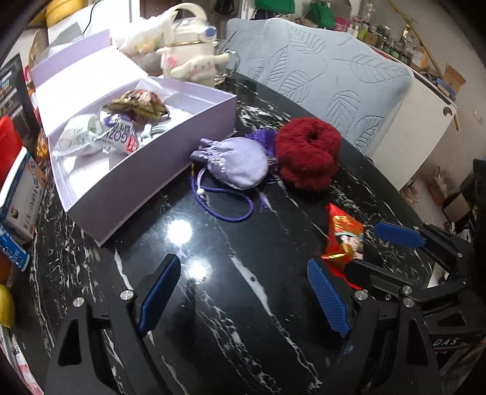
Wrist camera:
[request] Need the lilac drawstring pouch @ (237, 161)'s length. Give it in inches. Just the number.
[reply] 2.9
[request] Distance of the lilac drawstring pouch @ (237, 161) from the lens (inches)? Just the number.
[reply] 6.8
